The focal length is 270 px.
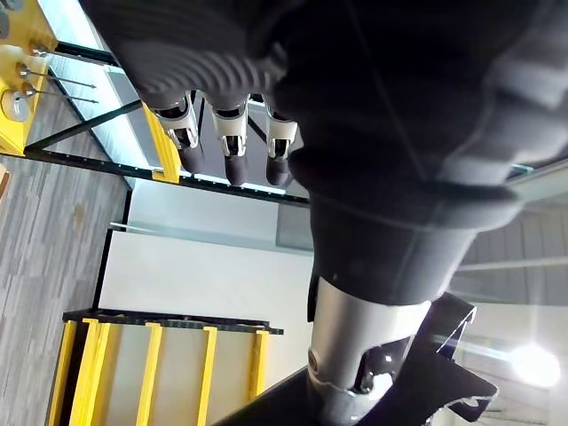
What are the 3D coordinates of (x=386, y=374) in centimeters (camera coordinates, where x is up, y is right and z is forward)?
(-4.7, 3.0, 8.4)

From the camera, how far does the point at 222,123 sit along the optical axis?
0.504 ft

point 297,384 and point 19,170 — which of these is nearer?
point 297,384

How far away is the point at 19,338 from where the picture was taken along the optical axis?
1.219 meters

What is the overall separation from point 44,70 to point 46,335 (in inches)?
52.41

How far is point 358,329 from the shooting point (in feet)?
0.250

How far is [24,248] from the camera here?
1184mm

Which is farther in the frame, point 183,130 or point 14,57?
point 14,57

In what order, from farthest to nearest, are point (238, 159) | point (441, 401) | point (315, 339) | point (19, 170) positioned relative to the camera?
point (19, 170) → point (238, 159) → point (441, 401) → point (315, 339)

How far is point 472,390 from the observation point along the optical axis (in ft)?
0.448

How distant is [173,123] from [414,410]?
0.578 ft

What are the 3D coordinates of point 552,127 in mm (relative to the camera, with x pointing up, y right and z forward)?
(17, 48, 49)

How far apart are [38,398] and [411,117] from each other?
7.006 ft

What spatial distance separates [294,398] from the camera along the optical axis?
10.5 centimetres

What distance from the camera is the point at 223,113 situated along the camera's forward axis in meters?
0.144

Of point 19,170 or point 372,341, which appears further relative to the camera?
point 19,170

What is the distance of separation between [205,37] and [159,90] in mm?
33

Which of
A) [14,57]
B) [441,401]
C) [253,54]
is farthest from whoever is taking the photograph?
[14,57]

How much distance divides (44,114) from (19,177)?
0.299 metres

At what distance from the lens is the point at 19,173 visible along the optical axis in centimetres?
109.5

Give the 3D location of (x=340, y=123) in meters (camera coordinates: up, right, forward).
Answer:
(0.020, 0.010, 0.054)

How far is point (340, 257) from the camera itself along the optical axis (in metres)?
0.067

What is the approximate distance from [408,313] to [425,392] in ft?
0.274
